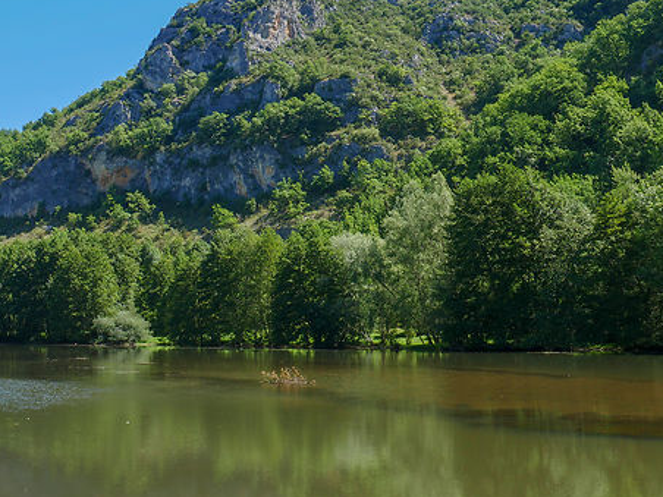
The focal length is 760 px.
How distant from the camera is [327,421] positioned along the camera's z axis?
20.7 m

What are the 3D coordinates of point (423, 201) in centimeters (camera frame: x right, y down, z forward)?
(698, -366, 5986)

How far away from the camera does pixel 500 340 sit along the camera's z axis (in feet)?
181

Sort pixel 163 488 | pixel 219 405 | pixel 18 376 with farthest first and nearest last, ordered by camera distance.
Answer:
pixel 18 376
pixel 219 405
pixel 163 488

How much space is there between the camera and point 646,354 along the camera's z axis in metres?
48.5

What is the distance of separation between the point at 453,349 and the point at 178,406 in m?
35.0

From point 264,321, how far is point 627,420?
172ft

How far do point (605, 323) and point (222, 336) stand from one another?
36765 mm

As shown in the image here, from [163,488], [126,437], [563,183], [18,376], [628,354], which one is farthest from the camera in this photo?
[563,183]

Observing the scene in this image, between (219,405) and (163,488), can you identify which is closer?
(163,488)

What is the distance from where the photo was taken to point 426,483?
13446 mm

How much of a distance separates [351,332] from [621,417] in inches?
1720

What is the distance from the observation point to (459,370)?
38867 millimetres

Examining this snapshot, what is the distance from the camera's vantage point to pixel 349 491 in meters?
12.8

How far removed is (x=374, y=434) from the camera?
18.5m

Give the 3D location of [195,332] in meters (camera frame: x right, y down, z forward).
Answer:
(-13.78, 8.47, 76.18)

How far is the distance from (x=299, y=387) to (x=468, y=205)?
2958 cm

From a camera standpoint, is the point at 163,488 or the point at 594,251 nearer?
the point at 163,488

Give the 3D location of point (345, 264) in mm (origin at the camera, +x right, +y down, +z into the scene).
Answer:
(1039, 1296, 62338)

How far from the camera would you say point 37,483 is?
13050 millimetres

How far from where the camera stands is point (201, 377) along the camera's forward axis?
36872 mm

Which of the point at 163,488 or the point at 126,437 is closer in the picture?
the point at 163,488

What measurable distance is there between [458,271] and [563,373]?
20.5 metres
